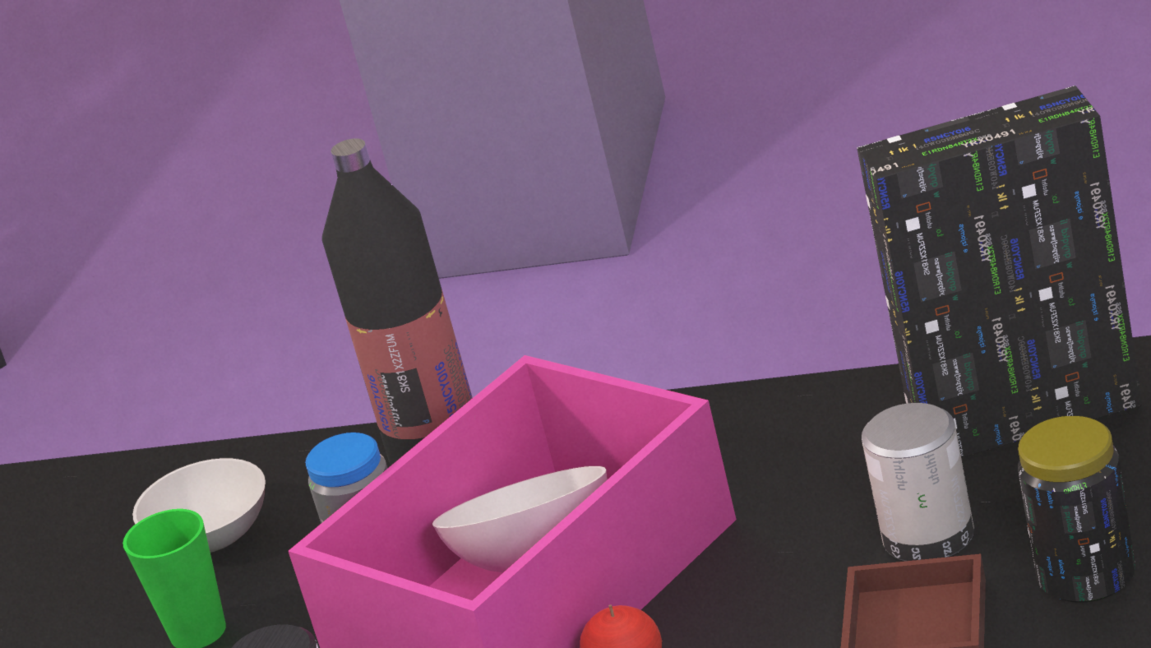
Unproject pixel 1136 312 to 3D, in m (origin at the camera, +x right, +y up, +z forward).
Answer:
(0.708, 0.014, 3.727)

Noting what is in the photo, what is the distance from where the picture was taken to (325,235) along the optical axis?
2533 millimetres

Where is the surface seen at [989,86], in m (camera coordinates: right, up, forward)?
(0.607, 0.348, 4.335)

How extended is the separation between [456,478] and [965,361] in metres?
0.43

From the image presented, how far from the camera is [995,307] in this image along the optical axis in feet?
7.88

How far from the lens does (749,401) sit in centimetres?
261.2

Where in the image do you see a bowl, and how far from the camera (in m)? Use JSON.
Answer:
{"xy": [211, 496], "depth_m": 2.648}

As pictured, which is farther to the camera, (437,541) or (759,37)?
(759,37)

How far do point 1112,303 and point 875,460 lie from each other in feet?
0.86

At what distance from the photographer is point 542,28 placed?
3965mm

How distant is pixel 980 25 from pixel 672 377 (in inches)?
38.80

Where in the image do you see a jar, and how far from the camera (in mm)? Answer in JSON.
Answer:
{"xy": [1075, 509], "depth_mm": 2213}

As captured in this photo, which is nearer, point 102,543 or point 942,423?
point 942,423

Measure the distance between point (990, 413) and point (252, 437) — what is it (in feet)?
2.33

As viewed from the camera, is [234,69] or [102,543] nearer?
[102,543]

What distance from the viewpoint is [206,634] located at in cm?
246.8

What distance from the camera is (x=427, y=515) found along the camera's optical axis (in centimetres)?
245.3

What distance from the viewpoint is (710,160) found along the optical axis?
14.202 feet

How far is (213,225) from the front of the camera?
14.774 feet
